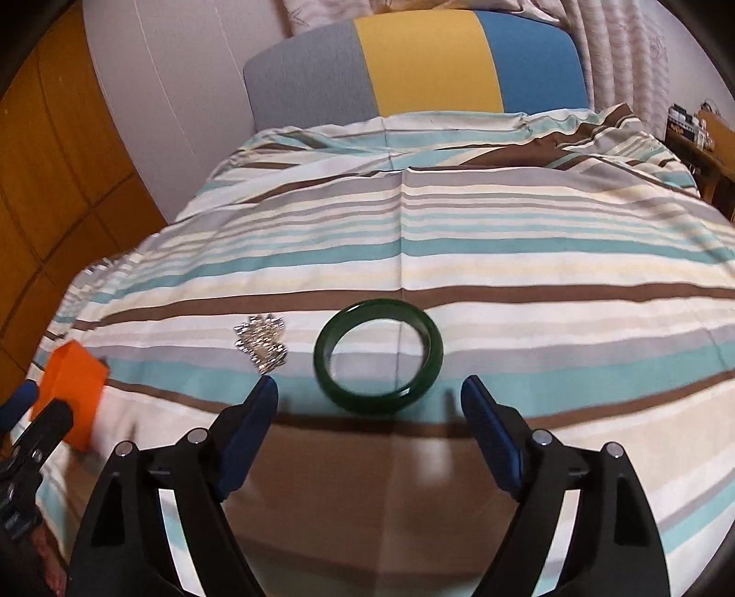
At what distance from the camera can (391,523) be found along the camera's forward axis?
96 mm

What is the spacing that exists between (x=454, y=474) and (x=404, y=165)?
0.36 metres

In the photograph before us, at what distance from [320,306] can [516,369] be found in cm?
13.0

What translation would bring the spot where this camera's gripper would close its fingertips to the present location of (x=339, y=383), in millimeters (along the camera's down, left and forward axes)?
(5, 16, 23)

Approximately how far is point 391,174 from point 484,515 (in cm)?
32.3

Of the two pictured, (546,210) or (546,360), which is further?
(546,210)

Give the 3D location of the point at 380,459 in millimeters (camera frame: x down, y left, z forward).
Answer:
(71, -6, 118)

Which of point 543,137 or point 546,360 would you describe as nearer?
point 546,360

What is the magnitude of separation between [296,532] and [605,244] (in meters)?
0.29

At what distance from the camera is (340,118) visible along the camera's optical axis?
67.6cm

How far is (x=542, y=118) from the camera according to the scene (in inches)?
22.36

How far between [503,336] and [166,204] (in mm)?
1741

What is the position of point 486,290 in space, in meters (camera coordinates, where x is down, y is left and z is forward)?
(-0.011, -0.077, 0.171)

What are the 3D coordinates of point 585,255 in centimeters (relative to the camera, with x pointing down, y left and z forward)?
(-4.1, -17.2, 17.0)

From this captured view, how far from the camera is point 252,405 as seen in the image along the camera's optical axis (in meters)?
0.09

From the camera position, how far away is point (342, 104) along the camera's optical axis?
2.135ft

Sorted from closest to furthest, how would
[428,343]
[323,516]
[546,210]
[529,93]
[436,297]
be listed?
[323,516] < [428,343] < [436,297] < [546,210] < [529,93]

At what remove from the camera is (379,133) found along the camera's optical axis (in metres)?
0.65

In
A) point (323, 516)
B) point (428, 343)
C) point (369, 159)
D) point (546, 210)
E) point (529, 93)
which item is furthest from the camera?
point (529, 93)

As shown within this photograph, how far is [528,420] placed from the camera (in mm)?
113

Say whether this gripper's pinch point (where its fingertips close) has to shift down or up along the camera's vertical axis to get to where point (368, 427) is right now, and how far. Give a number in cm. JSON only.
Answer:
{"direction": "down", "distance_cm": 2.2}

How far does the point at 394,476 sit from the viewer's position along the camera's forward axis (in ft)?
0.36

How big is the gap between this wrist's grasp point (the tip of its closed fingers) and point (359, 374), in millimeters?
26

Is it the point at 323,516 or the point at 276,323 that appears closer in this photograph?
the point at 323,516

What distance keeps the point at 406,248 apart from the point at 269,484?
7.17 inches

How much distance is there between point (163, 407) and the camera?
154mm

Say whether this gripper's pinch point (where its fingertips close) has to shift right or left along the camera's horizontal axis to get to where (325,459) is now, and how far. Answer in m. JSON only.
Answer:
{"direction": "left", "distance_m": 0.021}
